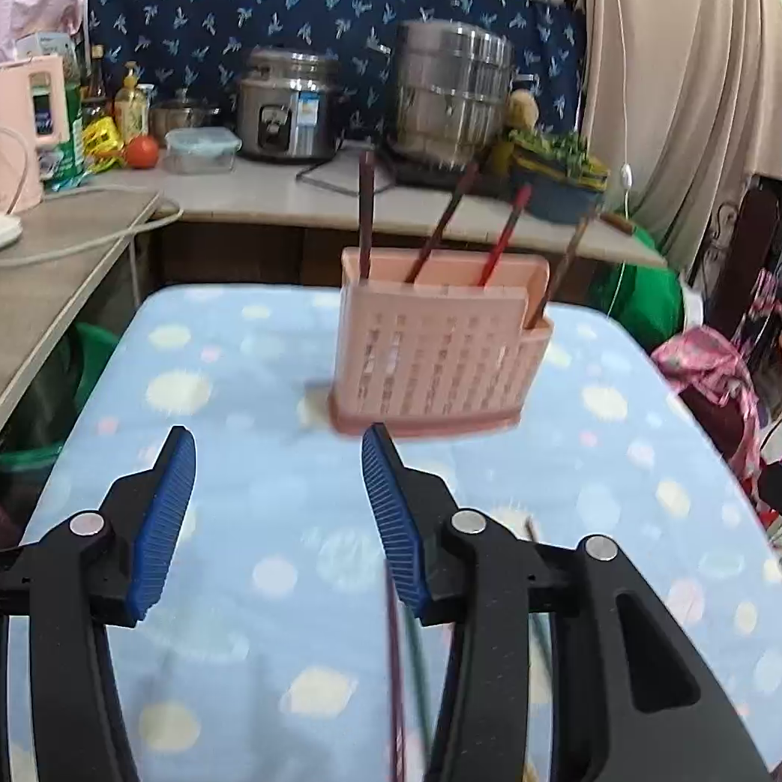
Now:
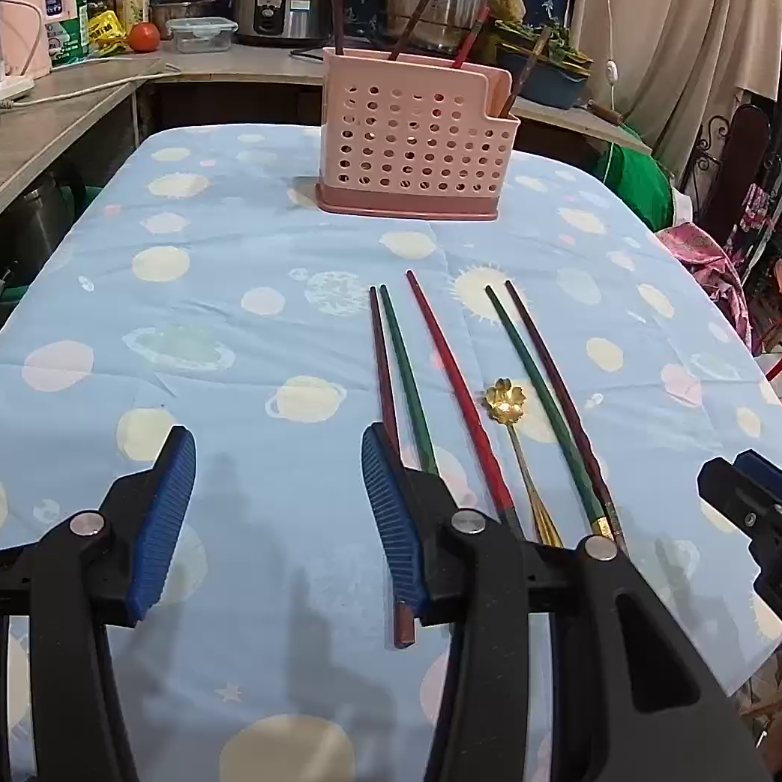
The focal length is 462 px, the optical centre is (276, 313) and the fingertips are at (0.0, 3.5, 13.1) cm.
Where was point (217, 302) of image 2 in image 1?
[227, 578]
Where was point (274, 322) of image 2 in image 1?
[286, 604]
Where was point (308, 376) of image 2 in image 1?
[320, 666]
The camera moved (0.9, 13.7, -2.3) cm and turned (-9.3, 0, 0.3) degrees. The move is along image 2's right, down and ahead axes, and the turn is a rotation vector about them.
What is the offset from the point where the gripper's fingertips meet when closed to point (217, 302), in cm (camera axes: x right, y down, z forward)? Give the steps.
Match in image 1: (227, 578)
Lens distortion: too large to triangulate
Depth by eye ≈ 31.6 cm
Right of the camera = (x − centre x) × depth ÷ focal length = (217 − 276) × 31.6 ÷ 462 = -4.0 cm
Down from the camera = (y − centre y) × depth ÷ focal length = (302 − 313) × 31.6 ÷ 462 = -0.8 cm
From the fingertips = (right, down, depth) − fingertips = (-4.0, -0.8, 31.6) − (0.0, 3.5, 13.1) = (-4.0, -4.3, 18.5) cm
Would closing now pinch that exact spot? no
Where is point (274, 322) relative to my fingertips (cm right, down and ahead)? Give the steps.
Match in image 1: (286, 604)
Lens distortion: too large to triangulate
Depth by eye ≈ 30.2 cm
Right of the camera = (x − centre x) × depth ÷ focal length = (274 − 276) × 30.2 ÷ 462 = -0.1 cm
Down from the camera = (y − centre y) × depth ÷ focal length = (322 − 313) × 30.2 ÷ 462 = 0.6 cm
From the fingertips = (right, down, depth) − fingertips = (-0.1, 0.6, 30.2) − (0.0, 3.5, 13.1) = (-0.1, -2.9, 17.1) cm
Would closing now pinch that exact spot? no
